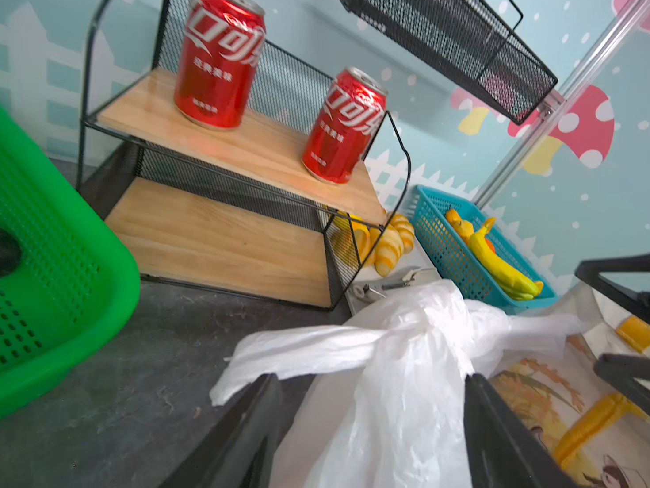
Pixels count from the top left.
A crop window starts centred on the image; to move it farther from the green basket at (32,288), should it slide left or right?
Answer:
right
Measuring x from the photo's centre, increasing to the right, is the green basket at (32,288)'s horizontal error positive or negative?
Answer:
negative
